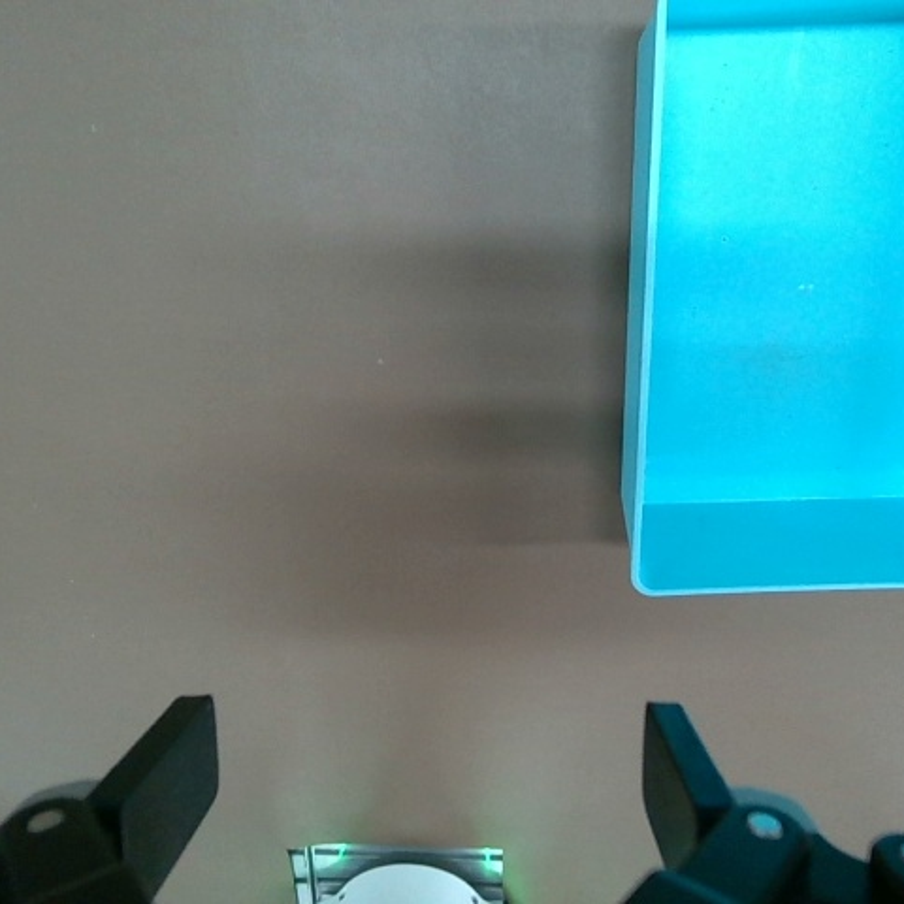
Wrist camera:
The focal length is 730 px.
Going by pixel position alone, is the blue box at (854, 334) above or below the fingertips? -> above
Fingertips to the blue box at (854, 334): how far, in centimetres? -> ~42 cm
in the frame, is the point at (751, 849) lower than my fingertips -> yes
